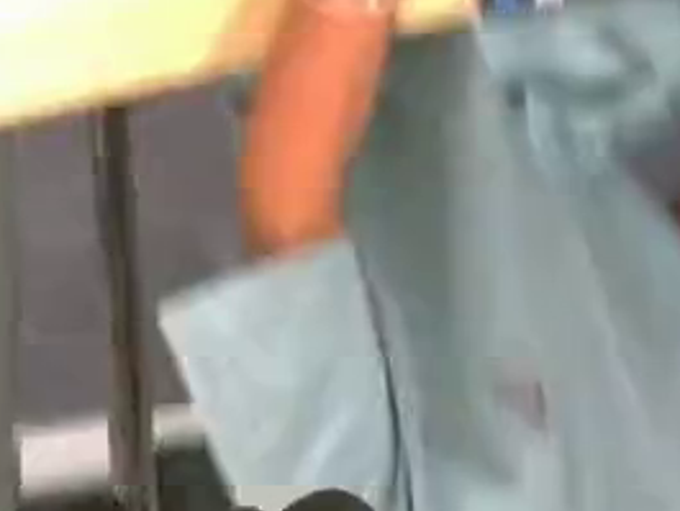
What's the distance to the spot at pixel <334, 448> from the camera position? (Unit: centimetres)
64.1 cm.
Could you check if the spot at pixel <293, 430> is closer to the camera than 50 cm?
No.
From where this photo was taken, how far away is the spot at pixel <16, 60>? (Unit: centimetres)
64.8 cm.
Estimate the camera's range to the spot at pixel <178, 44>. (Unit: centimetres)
66.9 cm.
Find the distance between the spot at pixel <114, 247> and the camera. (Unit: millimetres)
1630 mm.
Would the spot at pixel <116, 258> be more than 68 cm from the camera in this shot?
Yes.
